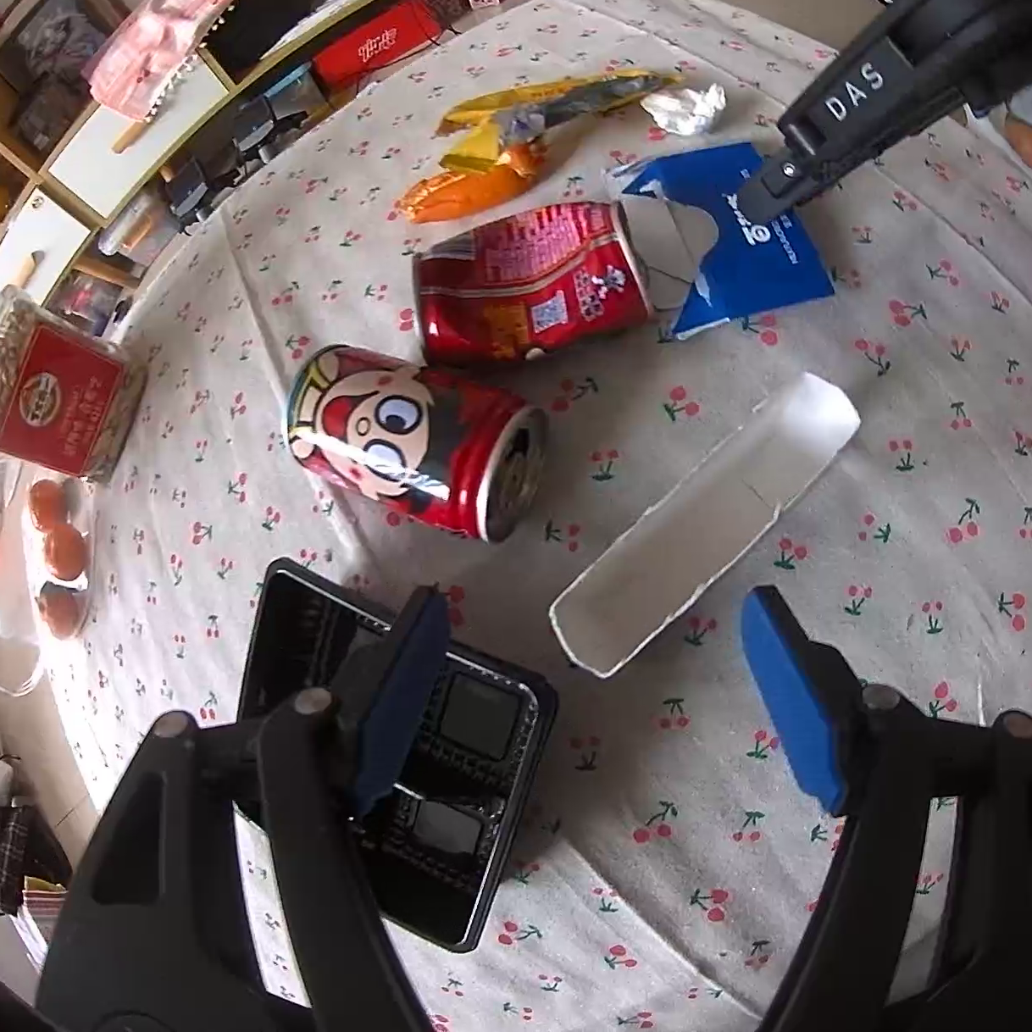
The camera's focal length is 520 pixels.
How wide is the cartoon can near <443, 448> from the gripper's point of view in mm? 45 mm
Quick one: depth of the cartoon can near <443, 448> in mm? 146 mm
